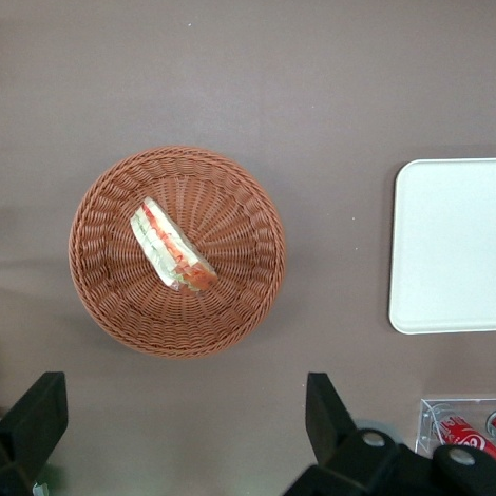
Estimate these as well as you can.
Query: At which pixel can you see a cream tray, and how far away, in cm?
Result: <477, 244>, 61 cm
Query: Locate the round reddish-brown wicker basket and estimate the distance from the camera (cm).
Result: <101, 296>, 58 cm
